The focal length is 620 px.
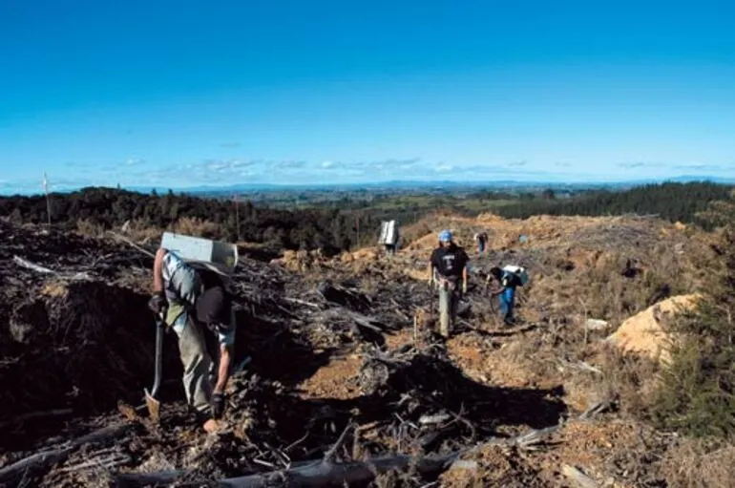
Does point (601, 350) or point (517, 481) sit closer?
point (517, 481)

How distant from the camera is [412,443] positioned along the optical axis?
5082 millimetres

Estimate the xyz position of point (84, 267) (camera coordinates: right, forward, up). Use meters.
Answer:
(-3.44, 7.57, -0.29)

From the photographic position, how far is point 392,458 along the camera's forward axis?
15.8 feet

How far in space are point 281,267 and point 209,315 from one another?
7.66 meters

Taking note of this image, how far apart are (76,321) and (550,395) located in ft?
16.1

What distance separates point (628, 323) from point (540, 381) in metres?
2.00

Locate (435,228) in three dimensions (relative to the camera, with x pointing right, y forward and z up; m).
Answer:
(2.68, 24.42, 0.60)

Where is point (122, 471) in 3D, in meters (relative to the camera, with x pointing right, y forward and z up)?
(-1.57, 3.98, -1.45)

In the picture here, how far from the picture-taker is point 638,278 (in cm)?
1212

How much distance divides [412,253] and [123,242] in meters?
9.60

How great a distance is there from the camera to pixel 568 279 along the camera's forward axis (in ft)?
42.2

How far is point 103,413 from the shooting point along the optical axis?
16.0 feet

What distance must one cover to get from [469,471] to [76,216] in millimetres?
22537

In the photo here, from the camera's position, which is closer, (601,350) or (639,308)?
(601,350)

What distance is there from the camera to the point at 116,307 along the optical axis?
610 cm

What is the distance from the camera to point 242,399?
490 centimetres

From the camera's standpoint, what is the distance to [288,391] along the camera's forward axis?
5.89 metres

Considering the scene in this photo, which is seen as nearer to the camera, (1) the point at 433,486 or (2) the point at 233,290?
(1) the point at 433,486

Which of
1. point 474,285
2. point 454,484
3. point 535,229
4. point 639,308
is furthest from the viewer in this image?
point 535,229

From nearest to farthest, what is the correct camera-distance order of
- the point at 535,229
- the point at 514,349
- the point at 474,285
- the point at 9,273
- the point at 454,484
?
the point at 454,484 → the point at 9,273 → the point at 514,349 → the point at 474,285 → the point at 535,229

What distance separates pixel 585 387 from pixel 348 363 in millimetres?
2638

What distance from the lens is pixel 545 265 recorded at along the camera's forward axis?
14.9 m
